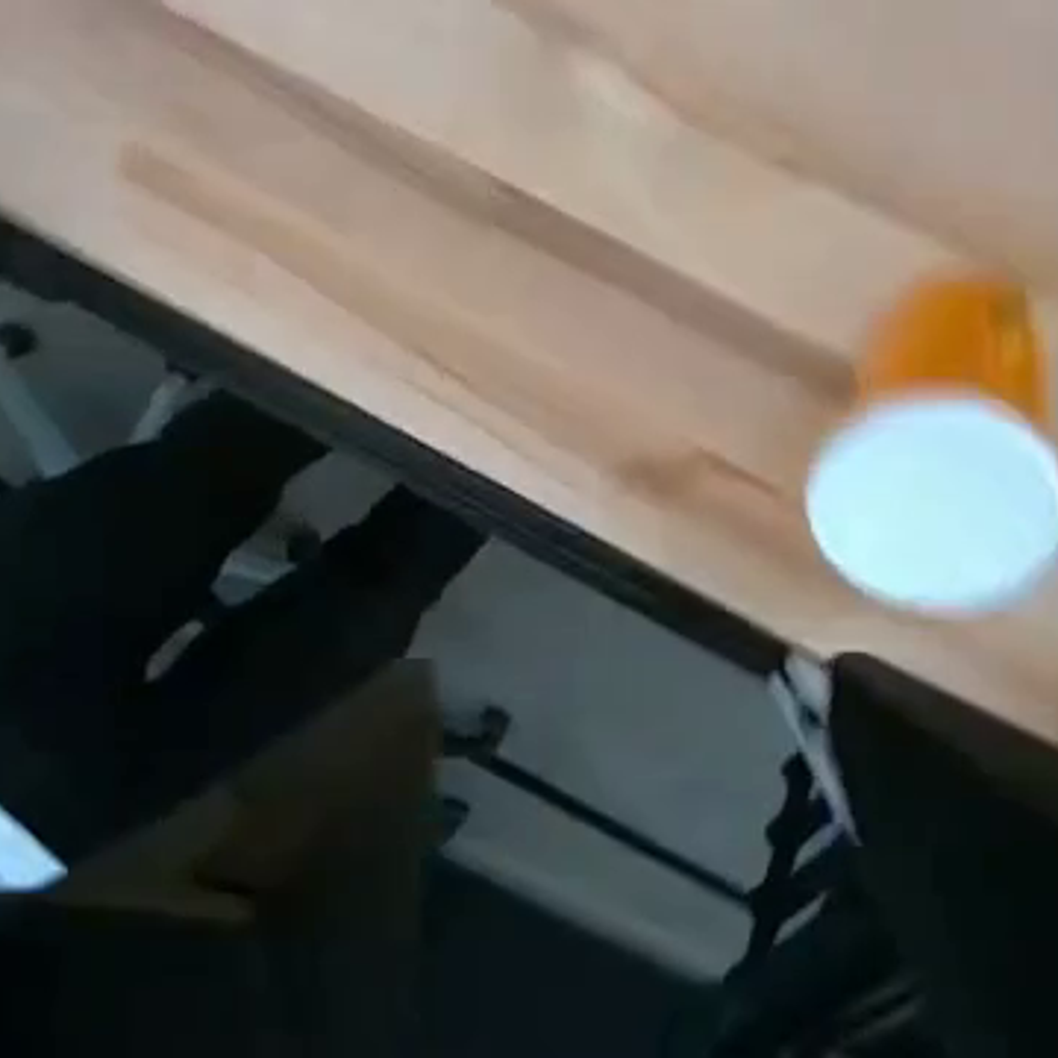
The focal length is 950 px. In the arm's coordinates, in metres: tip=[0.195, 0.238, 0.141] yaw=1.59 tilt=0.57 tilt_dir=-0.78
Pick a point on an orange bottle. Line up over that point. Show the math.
Orange bottle: pixel (947, 442)
Going straight down, the gripper lands at: (886, 199)
Error right in the picture ≈ 0.026 m
Error up in the picture ≈ -0.013 m
Picture right, in the arm's axes = (cos(yaw), sin(yaw)) = (cos(1.59), sin(1.59)) = (-0.019, 1.000)
Picture up, in the arm's axes = (-sin(yaw), cos(yaw)) = (-1.000, -0.019)
Move = error right × picture right + error up × picture up = 0.026 × (-0.019, 1.000) + (-0.013) × (-1.000, -0.019) = (0.013, 0.026) m
Goal = tip + move = (0.195, 0.238) + (0.013, 0.026) = (0.208, 0.264) m
Length of the move = √(0.013² + 0.026²) = 0.029 m
Lined up before the move (within 0.02 m)? 0.029 ≥ 0.02, so no
